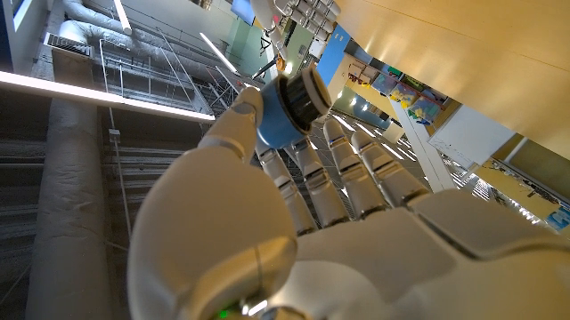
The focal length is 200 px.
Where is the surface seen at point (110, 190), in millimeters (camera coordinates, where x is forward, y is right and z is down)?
(2773, -2464, 264)

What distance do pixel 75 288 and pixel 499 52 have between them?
2.268m

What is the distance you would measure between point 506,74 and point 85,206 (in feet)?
8.542

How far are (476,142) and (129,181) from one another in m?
5.595

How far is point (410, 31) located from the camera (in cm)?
67.2

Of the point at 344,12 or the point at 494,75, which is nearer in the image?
the point at 494,75

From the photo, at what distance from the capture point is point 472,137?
10.701 feet

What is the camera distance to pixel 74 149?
1.981 metres

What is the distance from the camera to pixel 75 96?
221.1cm

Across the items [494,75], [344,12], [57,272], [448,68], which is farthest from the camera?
[57,272]

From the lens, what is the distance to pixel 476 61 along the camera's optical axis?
0.586 m

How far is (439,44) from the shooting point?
24.80 inches

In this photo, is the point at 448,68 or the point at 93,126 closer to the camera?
the point at 448,68

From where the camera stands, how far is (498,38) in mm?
434

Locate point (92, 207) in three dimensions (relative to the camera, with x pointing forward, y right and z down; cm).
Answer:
(169.9, -167.1, 29.5)

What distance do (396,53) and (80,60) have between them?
12.890 feet

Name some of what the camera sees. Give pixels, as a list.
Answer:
- cap [290,108]

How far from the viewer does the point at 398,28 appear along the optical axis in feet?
2.328
